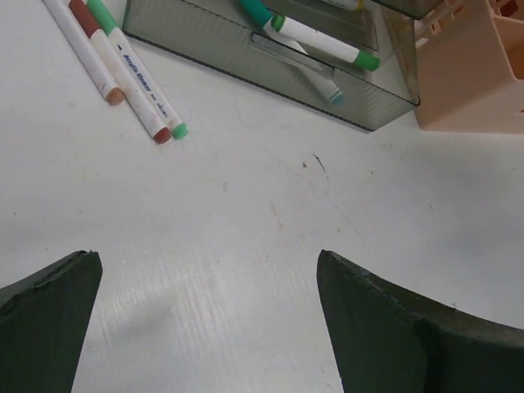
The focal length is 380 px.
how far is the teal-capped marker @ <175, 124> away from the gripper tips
14.8cm
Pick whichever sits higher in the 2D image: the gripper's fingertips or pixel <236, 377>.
the gripper's fingertips
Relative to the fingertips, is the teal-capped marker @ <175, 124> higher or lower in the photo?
higher
